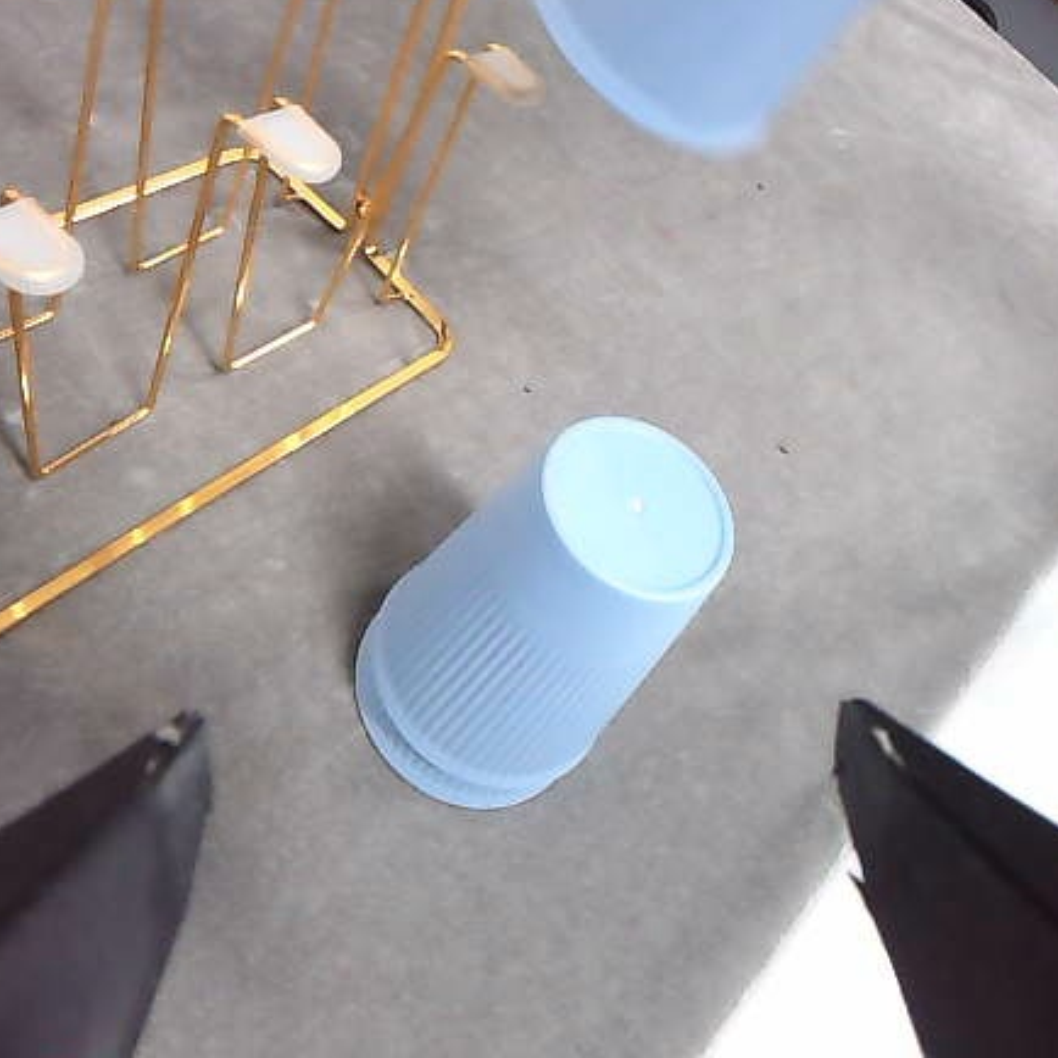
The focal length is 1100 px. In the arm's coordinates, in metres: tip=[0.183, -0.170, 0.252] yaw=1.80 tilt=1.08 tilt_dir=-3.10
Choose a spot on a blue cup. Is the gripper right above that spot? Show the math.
Blue cup: pixel (515, 642)
Spot straight below the gripper: below the image
Error right in the image ≈ 0.044 m
Error up in the image ≈ 0.100 m
Image right, in the arm's axes = (cos(yaw), sin(yaw)) = (cos(1.80), sin(1.80)) = (-0.227, 0.974)
Image up, in the arm's axes = (-sin(yaw), cos(yaw)) = (-0.974, -0.227)
Move = error right · image right + error up · image up = 0.044 · (-0.227, 0.974) + 0.100 · (-0.974, -0.227) = (-0.107, 0.020) m
New position = tip + move = (0.183, -0.170) + (-0.107, 0.020) = (0.076, -0.150) m
Length of the move = √((-0.107)² + 0.020²) = 0.109 m
Lined up (within 0.02 m)? 0.109 ≥ 0.02, so no
